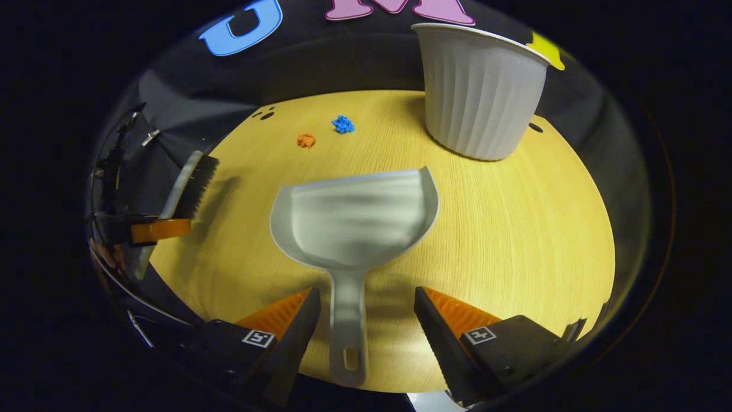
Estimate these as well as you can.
Q1. Which is the more faraway one, the spot at (521,231) or the spot at (454,334)?
A1. The spot at (521,231).

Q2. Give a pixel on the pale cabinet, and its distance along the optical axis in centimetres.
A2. I can't spot any pale cabinet.

Q3. depth from camera for the dustpan at (355,221)
Give it in centimetres.
A3. 22.0 cm.

Q4. Point to the garbage bin.
A4. (479,94)

Q5. What depth would a depth sensor at the camera report for the spot at (482,264), in centimetres?
A5. 16.8 cm.

